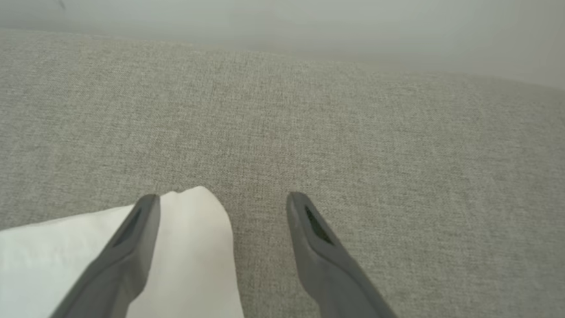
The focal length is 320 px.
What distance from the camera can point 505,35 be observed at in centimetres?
34.8

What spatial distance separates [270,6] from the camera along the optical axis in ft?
1.072

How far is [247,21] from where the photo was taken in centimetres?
33.9

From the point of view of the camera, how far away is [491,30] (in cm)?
34.4

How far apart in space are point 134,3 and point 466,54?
1.128 ft

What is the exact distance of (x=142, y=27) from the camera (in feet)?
1.123

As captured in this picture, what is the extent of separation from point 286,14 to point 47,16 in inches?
10.22

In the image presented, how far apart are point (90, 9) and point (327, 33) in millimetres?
249

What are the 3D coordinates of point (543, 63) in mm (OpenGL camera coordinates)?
(268, 97, -373)

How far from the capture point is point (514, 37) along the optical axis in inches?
13.74

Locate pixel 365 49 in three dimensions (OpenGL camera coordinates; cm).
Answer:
(8.5, 11.4, -36.3)

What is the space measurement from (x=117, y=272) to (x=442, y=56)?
38.4 cm

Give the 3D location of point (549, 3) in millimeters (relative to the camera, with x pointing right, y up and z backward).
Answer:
(234, 136, -320)

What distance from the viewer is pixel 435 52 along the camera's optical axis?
365 mm

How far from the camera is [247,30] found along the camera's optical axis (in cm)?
34.7

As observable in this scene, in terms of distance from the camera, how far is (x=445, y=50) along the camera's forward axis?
0.363 meters
